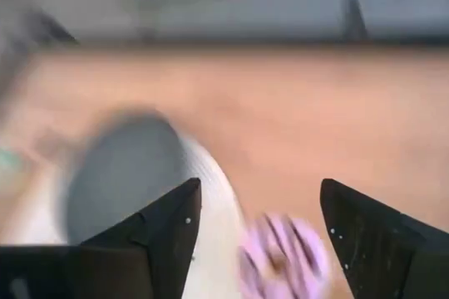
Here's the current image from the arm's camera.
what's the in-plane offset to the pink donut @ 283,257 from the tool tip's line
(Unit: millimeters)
right: 28; down: 121

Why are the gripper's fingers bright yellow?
They aren't yellow; the gripper's fingers are black.

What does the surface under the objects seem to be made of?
It looks like wood or a wood-look material, though the photo is blurry.

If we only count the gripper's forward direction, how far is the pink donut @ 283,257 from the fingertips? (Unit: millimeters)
98

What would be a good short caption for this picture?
Gripper reaching toward a tabletop

